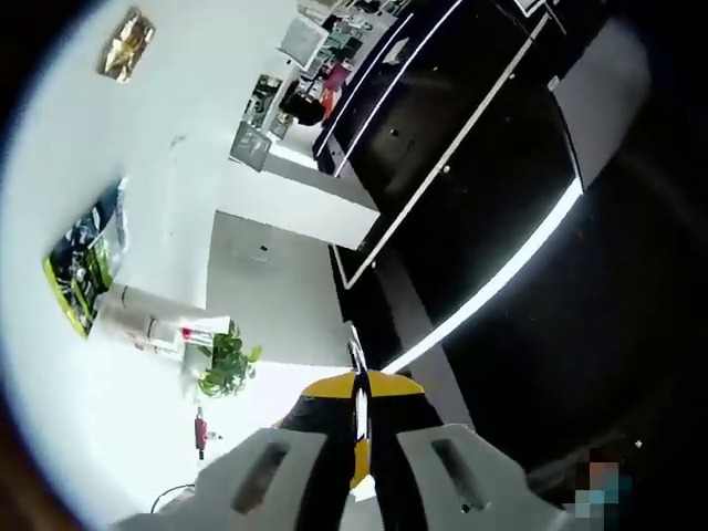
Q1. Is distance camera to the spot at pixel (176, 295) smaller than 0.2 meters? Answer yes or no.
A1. no

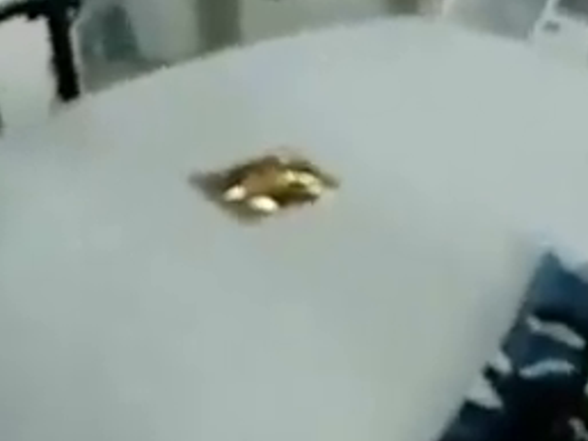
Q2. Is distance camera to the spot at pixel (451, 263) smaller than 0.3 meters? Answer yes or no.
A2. yes

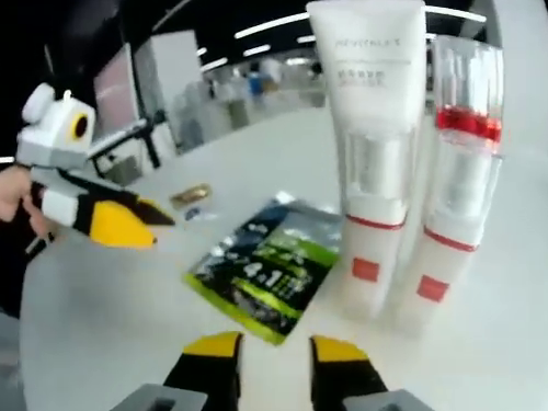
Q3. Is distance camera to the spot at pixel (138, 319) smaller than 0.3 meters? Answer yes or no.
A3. yes

